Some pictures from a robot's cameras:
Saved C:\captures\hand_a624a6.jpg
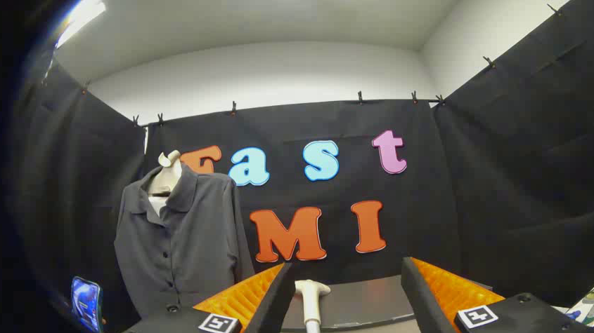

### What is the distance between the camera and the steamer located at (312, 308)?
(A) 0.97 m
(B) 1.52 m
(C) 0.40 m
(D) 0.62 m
(C) 0.40 m

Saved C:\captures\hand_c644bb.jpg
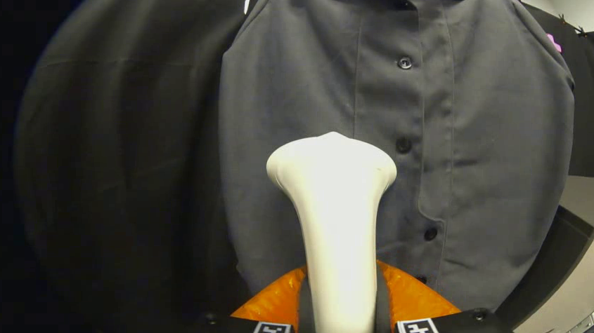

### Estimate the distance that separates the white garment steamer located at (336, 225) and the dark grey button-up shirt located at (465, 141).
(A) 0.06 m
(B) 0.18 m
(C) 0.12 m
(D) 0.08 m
(B) 0.18 m

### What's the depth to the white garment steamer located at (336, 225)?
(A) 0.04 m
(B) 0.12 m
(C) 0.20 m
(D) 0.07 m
(B) 0.12 m

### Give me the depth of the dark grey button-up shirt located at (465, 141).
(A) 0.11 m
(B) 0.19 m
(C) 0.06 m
(B) 0.19 m

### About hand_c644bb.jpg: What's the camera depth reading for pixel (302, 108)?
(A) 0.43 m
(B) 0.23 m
(B) 0.23 m

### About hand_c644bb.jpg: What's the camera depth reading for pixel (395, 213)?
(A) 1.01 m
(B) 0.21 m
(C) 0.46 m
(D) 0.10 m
(B) 0.21 m

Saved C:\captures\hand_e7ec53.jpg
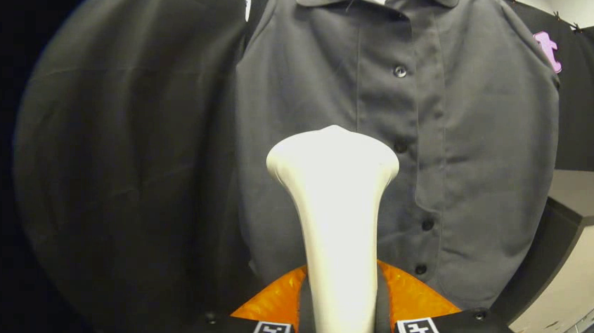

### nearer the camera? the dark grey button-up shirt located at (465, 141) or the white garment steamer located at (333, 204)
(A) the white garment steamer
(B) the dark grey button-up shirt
(A) the white garment steamer

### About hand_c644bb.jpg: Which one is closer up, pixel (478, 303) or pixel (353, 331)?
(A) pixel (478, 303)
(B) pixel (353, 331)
(B) pixel (353, 331)

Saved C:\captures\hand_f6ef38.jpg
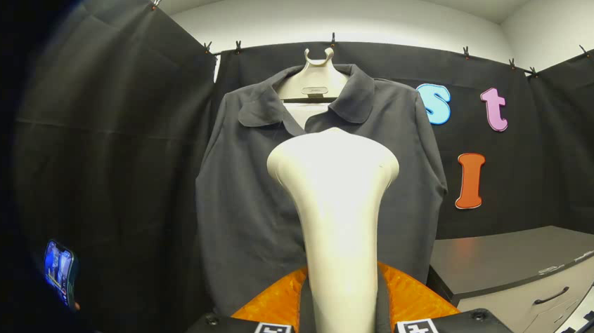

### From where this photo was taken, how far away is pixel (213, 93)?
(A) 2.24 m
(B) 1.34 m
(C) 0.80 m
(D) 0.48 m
(B) 1.34 m

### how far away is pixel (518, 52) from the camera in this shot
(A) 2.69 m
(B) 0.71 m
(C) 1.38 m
(C) 1.38 m

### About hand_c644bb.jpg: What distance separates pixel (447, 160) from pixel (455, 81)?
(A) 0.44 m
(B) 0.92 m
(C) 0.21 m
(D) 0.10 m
(D) 0.10 m

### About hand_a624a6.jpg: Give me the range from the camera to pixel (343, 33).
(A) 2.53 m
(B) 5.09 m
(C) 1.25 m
(A) 2.53 m

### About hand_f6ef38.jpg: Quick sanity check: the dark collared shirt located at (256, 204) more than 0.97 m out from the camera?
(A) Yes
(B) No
(B) No

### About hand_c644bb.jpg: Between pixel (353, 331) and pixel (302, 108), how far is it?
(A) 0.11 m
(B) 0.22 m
(B) 0.22 m

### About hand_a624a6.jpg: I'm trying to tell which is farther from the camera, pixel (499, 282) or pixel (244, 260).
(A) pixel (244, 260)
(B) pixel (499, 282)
(B) pixel (499, 282)

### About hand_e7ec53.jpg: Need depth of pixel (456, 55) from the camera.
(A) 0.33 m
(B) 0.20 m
(B) 0.20 m

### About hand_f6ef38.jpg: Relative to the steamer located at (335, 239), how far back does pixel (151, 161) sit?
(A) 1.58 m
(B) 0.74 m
(B) 0.74 m

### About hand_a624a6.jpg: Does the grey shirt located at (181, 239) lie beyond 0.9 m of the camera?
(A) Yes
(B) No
(B) No

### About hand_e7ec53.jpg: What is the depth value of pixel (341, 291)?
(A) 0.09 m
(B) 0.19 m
(A) 0.09 m

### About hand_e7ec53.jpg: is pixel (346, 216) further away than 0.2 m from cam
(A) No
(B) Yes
(A) No

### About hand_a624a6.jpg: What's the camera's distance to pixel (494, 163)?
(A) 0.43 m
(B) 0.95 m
(B) 0.95 m

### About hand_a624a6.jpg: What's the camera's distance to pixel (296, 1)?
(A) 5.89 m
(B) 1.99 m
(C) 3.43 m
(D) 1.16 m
(B) 1.99 m

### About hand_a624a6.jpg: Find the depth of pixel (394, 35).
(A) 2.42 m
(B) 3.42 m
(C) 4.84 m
(A) 2.42 m

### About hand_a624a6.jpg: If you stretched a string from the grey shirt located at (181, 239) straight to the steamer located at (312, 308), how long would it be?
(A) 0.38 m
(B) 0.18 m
(A) 0.38 m

